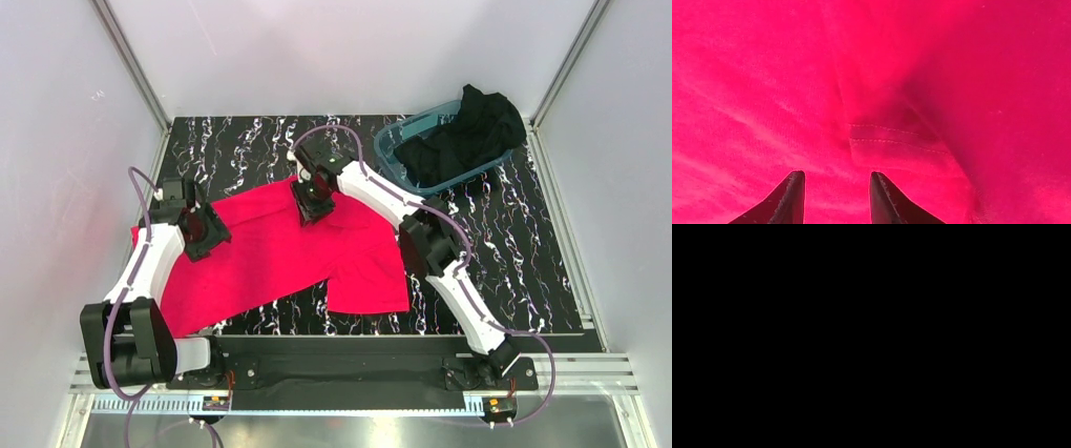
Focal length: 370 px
Find the distance between the stitched hem near <897, 138> and the camera.
A. 156mm
B. 320mm
C. 659mm
D. 76mm
A.

hand lined up w/ the stitched hem near <897, 138> to within 40mm?
A. Yes
B. No
A.

